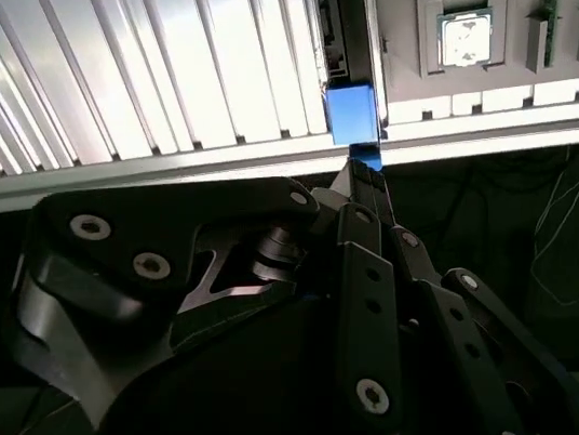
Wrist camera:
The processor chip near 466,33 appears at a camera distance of 29.6 centimetres.
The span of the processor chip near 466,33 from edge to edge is 3.6 centimetres.
